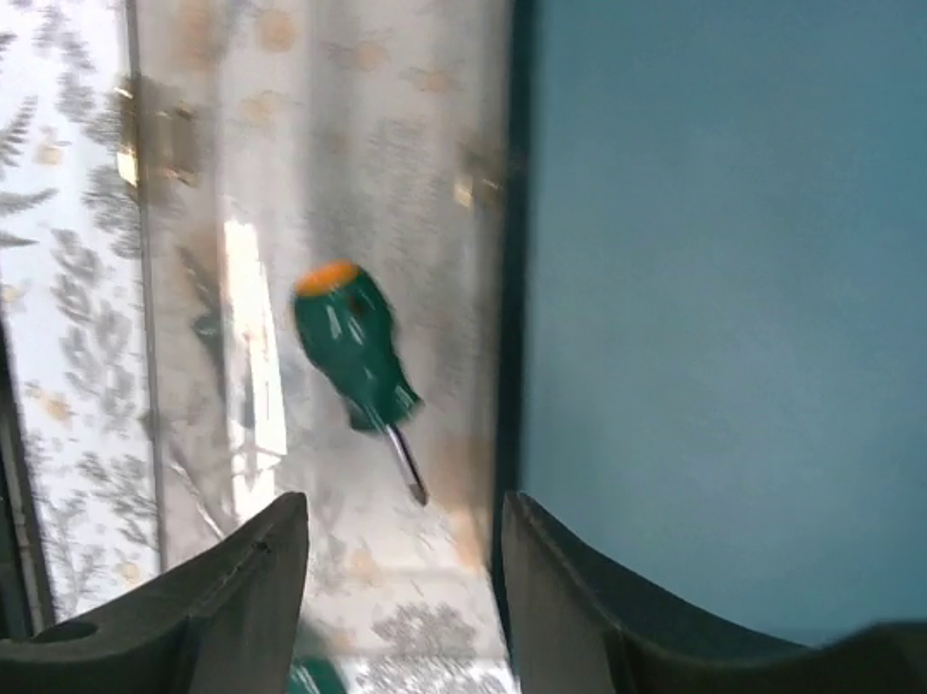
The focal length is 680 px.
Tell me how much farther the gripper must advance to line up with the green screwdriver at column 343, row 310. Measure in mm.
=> 92 millimeters.
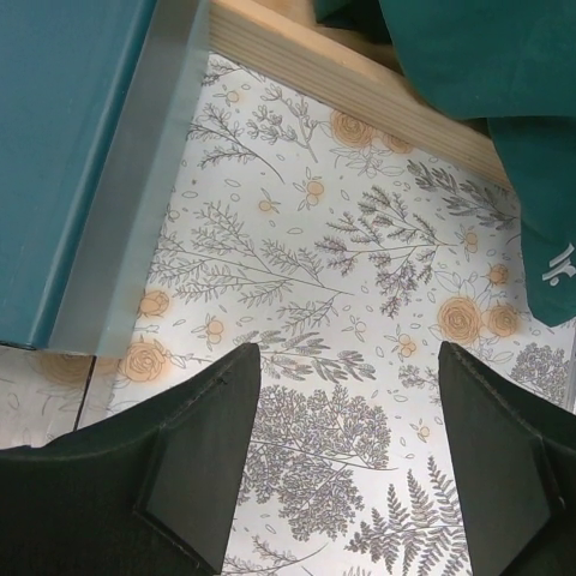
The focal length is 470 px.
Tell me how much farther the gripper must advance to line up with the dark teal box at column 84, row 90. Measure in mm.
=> 89 millimeters.
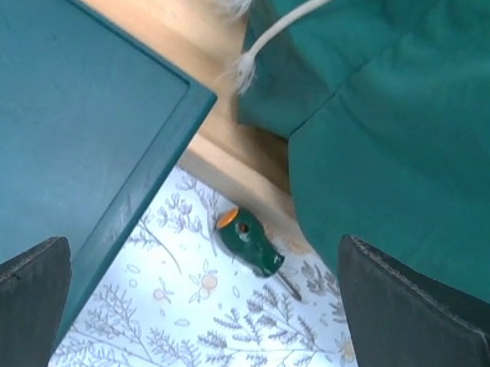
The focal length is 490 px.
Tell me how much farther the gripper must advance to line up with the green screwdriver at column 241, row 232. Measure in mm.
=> 134 millimeters.
